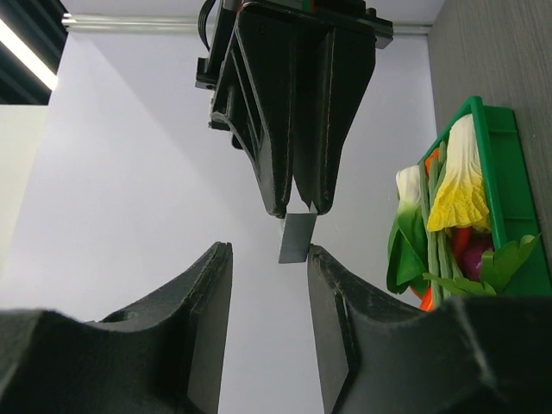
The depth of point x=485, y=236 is 0.441 m.
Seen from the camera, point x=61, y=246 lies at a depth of 0.716 m.
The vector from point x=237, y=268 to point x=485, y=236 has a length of 0.437 m.
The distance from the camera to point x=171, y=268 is 0.691 m.
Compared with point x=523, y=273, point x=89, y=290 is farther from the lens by 0.296 m.
